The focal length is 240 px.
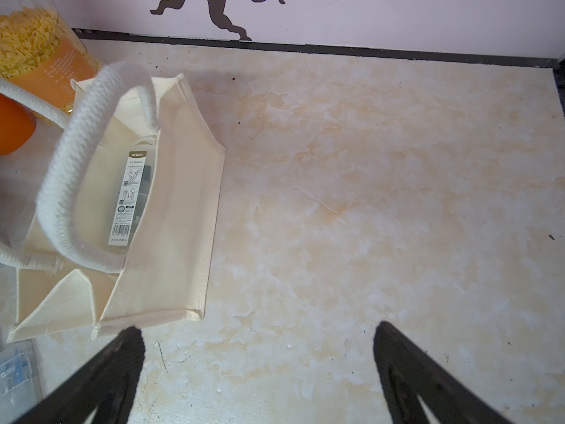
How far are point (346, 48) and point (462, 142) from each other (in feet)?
0.809

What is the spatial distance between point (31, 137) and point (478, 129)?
747 millimetres

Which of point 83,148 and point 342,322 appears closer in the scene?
point 83,148

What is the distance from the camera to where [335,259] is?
0.337m

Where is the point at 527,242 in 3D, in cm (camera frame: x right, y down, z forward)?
(32.4, 3.7, 35.2)

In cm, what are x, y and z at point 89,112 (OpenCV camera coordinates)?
(-8.1, -3.9, 9.1)

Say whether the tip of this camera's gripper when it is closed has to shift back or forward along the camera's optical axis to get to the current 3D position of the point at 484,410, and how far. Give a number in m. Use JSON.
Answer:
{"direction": "back", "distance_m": 0.033}

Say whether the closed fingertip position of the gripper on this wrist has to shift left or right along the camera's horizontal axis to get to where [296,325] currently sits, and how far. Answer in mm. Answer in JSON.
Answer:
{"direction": "right", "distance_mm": 26}

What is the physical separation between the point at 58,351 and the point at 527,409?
56.4cm

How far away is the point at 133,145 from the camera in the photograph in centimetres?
29.2

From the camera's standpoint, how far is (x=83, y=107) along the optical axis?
0.090 m

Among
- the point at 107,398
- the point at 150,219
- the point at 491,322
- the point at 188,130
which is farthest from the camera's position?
the point at 491,322

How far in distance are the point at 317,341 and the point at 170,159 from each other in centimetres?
26.6

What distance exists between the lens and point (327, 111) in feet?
1.319

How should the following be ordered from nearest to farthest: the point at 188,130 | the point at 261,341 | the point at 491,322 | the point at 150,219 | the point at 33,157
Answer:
the point at 150,219, the point at 188,130, the point at 261,341, the point at 491,322, the point at 33,157

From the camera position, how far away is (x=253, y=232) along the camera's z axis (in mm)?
341

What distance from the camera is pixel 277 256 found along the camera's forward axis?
1.096 ft

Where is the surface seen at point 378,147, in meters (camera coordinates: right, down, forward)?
(0.147, -0.094, 0.385)

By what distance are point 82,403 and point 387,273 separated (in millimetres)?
336

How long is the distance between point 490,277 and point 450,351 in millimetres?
105

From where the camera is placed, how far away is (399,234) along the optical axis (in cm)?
35.0

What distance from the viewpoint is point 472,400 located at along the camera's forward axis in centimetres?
6.5

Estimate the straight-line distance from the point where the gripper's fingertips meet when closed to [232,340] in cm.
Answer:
23.7

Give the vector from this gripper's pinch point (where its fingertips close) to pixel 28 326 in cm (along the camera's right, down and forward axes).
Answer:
(-19.4, 3.7, 7.7)

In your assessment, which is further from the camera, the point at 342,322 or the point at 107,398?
the point at 342,322

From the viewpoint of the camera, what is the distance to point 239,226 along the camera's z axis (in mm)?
343
